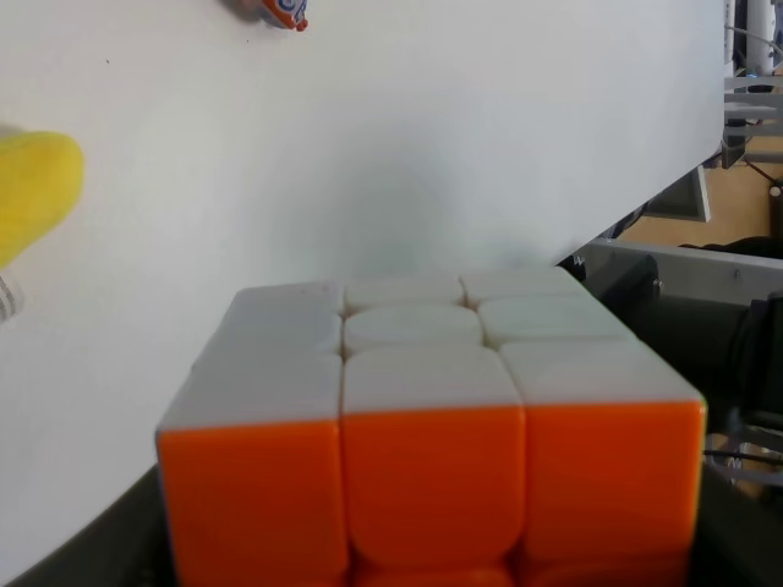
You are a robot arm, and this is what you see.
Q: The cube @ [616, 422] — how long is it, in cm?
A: Estimated 2.3 centimetres.
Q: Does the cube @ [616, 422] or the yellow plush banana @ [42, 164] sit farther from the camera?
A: The yellow plush banana is farther.
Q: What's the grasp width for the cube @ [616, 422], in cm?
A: About 1.7 centimetres, judging by the image.
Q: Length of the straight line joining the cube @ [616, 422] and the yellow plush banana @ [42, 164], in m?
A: About 0.255 metres, straight-line.
